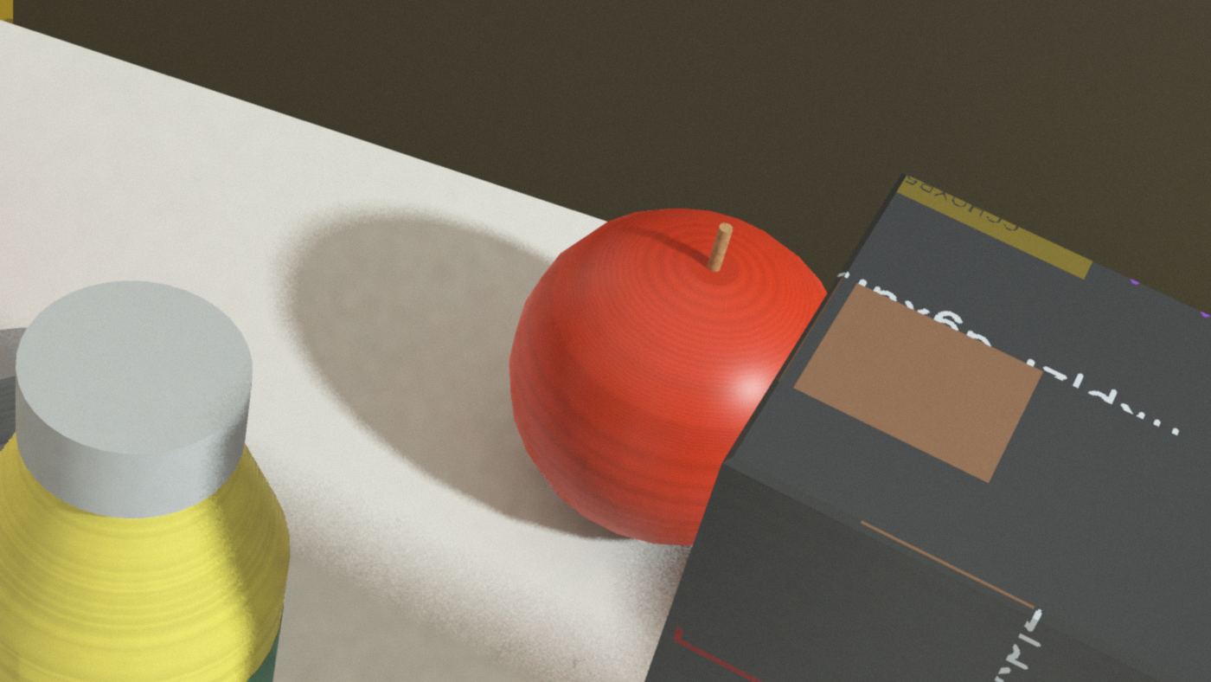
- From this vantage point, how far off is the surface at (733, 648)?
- 258 millimeters
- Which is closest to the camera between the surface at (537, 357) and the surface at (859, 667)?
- The surface at (859, 667)
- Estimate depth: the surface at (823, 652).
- 252 millimeters
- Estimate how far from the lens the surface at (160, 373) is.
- 291 millimeters
